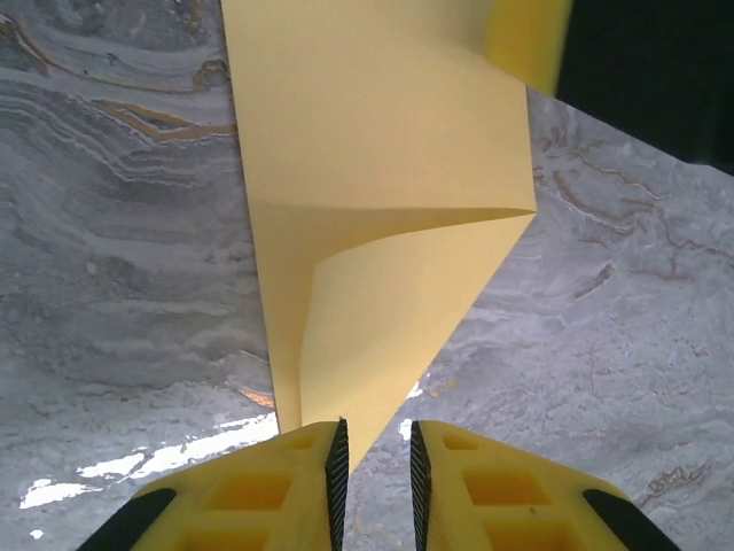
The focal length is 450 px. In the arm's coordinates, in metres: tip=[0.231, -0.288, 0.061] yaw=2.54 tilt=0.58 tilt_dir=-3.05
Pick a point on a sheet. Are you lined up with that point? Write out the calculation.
Sheet: at (379, 172)
Where the gripper would land: (306, 379)
Error right in the image ≈ 0.024 m
Error up in the image ≈ 0.062 m
Image right, in the arm's axes = (cos(yaw), sin(yaw)) = (cos(2.54), sin(2.54)) = (-0.824, 0.566)
Image up, in the arm's axes = (-sin(yaw), cos(yaw)) = (-0.566, -0.824)
Move = error right * image right + error up * image up = 0.024 * (-0.824, 0.566) + 0.062 * (-0.566, -0.824) = (-0.055, -0.038) m
New position = tip + move = (0.231, -0.288) + (-0.055, -0.038) = (0.176, -0.326) m
Distance to move = sqrt((-0.055)^2 + (-0.038)^2) = 0.067 m
Lined up (within 0.02 m)? 0.067 >= 0.02, so no
